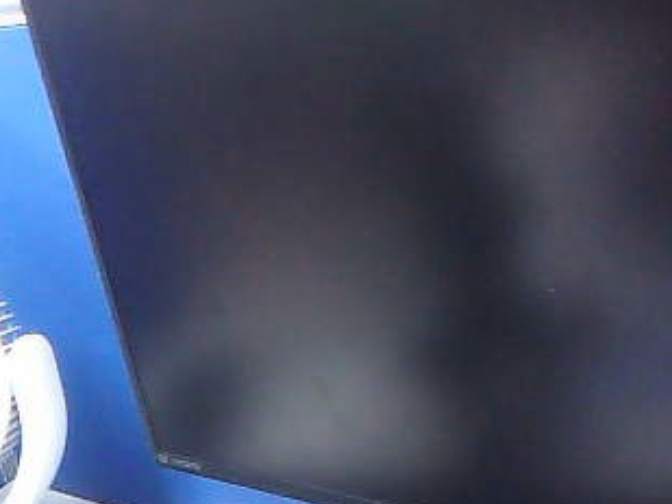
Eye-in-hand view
### Estimate how far from the lens the spot at pixel column 277, row 337 is.
486 millimetres

### What's the z-distance of the spot at pixel column 220, row 87 from the camera?
446 millimetres

### How far is it from the spot at pixel column 655, row 231 over to the spot at pixel column 240, row 316?
215 millimetres

### From where this photo was taken, how far away is the spot at pixel column 655, row 231?
356 millimetres

### what is the distance from camera to the spot at pixel column 240, row 316 minus the distance to the spot at pixel column 616, row 124
147 millimetres

### How far does the spot at pixel column 107, row 370 lie from the point of view of this shot?
791 millimetres

